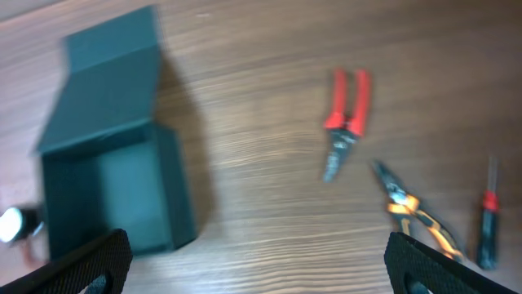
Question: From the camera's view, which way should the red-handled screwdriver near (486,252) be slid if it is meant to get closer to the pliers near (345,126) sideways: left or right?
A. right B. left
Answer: B

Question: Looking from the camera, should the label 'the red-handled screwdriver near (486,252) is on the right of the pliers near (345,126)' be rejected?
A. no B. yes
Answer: A

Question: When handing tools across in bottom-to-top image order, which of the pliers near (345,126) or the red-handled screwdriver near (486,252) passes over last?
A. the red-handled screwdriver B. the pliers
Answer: B

